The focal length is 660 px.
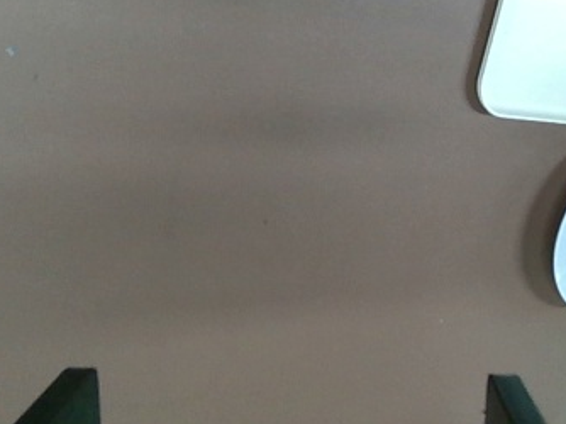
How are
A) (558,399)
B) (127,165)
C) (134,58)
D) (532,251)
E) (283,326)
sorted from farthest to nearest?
(558,399)
(532,251)
(283,326)
(127,165)
(134,58)

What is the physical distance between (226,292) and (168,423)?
139 millimetres

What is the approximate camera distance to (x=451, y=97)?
0.578 metres

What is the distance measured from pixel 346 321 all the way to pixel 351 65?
252 millimetres

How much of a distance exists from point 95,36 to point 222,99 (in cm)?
10.4

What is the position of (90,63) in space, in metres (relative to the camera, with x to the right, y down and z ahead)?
(-0.135, -0.105, 0.469)

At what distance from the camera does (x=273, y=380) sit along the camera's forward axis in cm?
64.5

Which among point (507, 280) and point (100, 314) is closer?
point (100, 314)

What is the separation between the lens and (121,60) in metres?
0.474

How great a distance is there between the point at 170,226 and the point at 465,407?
0.427 metres

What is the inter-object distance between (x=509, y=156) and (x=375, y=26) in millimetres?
205

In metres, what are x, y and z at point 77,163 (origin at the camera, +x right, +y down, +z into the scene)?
(-0.151, -0.036, 0.497)

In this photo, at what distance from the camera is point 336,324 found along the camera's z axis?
64.3 centimetres

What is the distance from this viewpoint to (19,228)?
503 mm

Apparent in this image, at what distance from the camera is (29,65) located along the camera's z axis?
1.498ft

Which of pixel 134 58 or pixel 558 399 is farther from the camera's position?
pixel 558 399

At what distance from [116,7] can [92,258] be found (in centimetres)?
19.6

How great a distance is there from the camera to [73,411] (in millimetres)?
144

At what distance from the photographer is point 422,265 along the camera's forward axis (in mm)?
649

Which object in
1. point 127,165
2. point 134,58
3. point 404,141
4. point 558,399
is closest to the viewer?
point 134,58

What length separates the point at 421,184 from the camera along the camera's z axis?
23.92 inches

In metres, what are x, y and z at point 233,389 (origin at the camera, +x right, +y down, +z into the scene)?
(-0.045, 0.164, 0.632)

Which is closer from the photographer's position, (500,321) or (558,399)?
(500,321)
